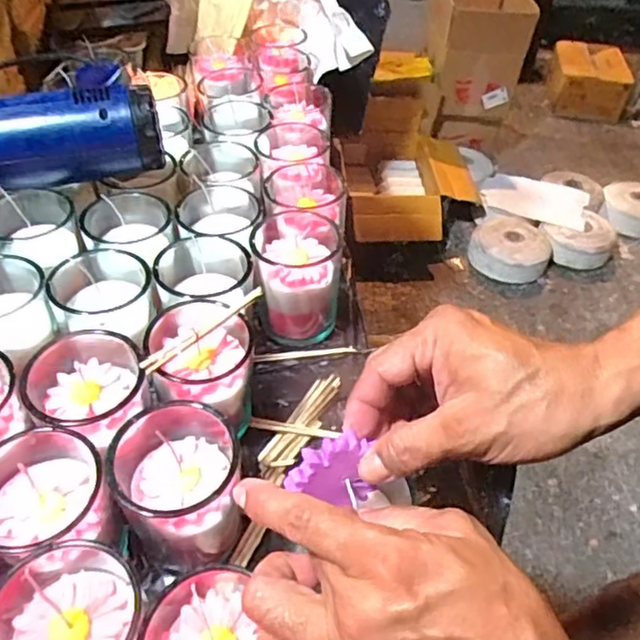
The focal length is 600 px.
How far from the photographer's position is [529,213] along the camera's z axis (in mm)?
1741

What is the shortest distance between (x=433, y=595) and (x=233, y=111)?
0.538m

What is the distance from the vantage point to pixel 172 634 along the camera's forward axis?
29.7 cm

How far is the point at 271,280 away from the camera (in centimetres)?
47.4

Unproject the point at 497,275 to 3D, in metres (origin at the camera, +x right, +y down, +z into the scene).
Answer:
(0.475, -0.120, 1.606)

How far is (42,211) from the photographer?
54.1 centimetres

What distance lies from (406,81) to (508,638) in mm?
1727

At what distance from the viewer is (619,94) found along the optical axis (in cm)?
222.9

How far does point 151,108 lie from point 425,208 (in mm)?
1219

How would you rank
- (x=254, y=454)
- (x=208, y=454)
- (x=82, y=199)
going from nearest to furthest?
(x=208, y=454) → (x=254, y=454) → (x=82, y=199)

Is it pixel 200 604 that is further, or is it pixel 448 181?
pixel 448 181

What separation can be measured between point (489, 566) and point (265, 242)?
12.73 inches

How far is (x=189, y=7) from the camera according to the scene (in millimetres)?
744

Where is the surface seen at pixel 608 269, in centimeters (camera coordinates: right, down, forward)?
(80.5, -14.1, 167.2)

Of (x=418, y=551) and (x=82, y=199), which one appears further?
(x=82, y=199)

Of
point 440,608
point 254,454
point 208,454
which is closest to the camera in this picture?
point 440,608

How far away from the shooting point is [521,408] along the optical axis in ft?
0.927

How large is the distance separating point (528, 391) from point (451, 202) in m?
1.453

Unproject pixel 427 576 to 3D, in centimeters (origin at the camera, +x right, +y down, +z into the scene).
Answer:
(4.1, 9.8, 23.0)

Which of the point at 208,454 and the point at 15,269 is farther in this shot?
the point at 15,269

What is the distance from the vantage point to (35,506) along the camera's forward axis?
0.336 meters

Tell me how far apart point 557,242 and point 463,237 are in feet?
0.842

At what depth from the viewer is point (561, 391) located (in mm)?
281
